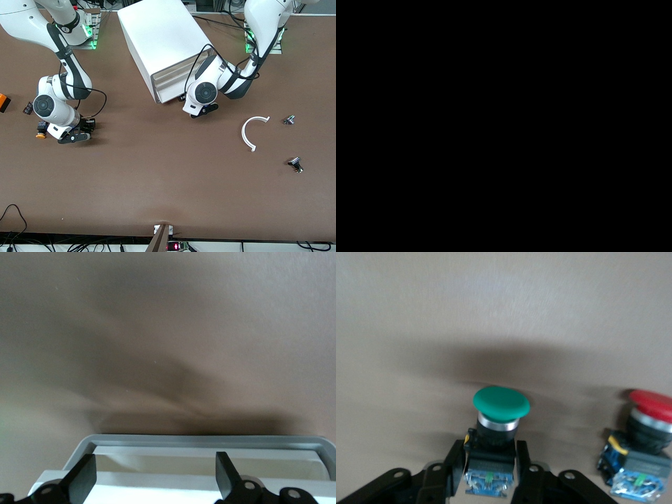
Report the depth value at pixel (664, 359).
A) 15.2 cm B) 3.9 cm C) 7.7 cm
A) 15.2 cm

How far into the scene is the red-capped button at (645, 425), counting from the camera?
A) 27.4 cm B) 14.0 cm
B) 14.0 cm

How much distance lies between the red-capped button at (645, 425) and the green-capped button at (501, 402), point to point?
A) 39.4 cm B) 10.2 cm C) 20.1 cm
B) 10.2 cm

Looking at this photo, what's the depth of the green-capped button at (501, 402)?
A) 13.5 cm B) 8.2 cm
A) 13.5 cm

